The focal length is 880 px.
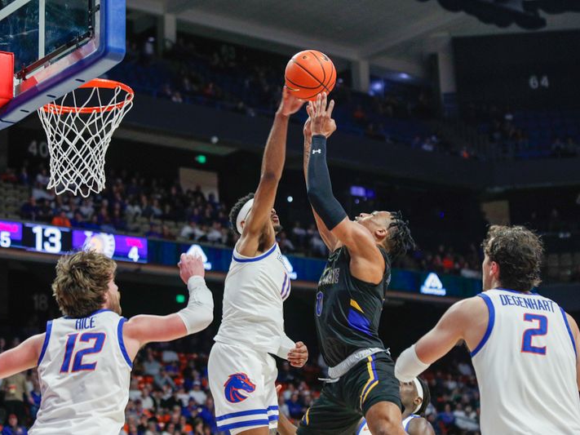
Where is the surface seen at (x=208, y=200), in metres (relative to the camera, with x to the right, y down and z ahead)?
(-2.25, -0.47, 24.23)

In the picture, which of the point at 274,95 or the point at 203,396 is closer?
the point at 203,396

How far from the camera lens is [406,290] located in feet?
76.5

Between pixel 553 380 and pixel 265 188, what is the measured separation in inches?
90.7

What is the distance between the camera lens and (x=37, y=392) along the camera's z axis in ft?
49.1

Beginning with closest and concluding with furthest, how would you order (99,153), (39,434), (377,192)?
1. (39,434)
2. (99,153)
3. (377,192)

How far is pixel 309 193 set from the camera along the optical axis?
509cm

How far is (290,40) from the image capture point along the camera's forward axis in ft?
93.5

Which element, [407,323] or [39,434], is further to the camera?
[407,323]

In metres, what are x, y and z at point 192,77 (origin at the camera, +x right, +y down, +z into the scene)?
(-2.73, -3.94, 24.68)

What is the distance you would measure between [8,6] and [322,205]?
3180 millimetres

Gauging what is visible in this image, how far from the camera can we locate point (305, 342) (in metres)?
25.9

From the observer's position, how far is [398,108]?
29.3m

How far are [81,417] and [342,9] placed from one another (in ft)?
79.4

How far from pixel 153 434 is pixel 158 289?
33.1 ft

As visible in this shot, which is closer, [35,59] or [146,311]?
[35,59]

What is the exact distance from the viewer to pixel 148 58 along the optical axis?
77.5 feet

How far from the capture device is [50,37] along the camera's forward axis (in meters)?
6.25

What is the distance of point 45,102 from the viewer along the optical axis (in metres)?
6.10

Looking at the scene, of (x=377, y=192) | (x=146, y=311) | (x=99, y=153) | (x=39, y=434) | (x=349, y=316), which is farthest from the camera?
(x=377, y=192)

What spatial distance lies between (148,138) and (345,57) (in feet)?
27.9

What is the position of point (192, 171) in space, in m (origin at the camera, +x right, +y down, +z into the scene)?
(-2.89, -1.35, 25.89)

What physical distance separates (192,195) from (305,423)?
18.7m
